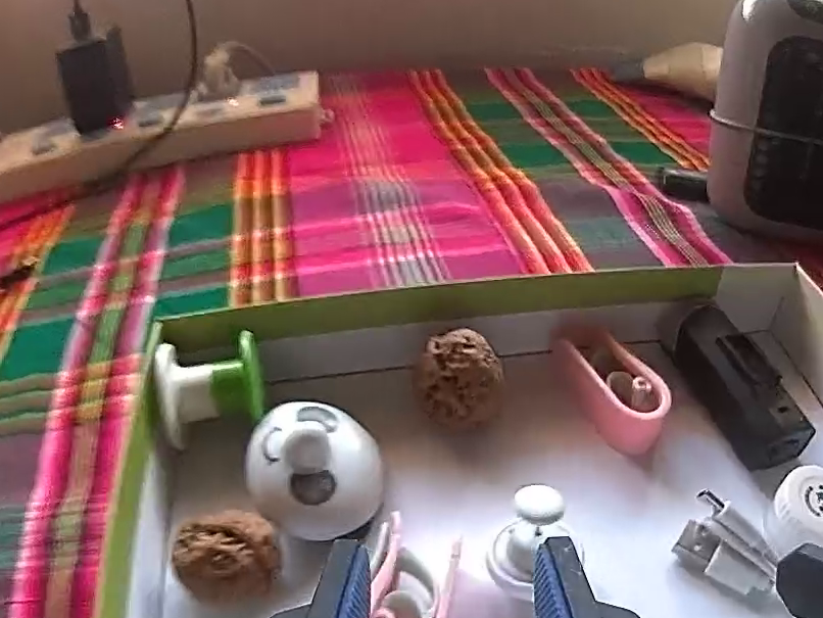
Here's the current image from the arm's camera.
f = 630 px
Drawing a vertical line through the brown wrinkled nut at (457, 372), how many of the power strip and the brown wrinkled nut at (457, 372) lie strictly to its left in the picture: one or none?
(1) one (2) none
(1)
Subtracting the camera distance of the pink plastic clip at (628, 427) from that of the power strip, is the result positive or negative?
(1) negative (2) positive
(2)
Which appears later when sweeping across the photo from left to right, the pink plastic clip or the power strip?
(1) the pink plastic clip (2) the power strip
(1)
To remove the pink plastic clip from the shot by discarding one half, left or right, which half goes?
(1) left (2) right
(2)
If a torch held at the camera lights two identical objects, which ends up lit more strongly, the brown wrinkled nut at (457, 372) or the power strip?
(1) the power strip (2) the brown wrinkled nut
(2)
